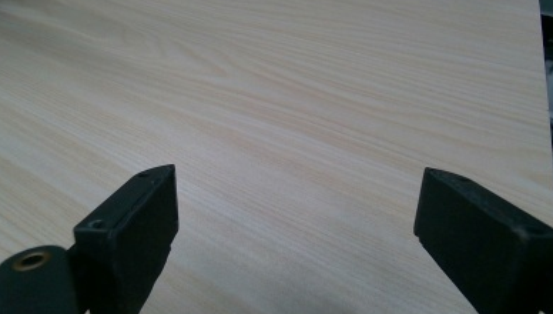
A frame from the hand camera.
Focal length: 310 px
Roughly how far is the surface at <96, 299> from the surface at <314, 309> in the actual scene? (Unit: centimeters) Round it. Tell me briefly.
I'd say 9 cm.
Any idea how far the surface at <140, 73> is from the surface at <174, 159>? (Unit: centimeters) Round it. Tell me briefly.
Straight line: 9 cm.
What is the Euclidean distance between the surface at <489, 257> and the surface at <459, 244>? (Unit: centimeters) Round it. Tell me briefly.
Close to 1 cm.
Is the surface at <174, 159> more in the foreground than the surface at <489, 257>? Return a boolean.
False
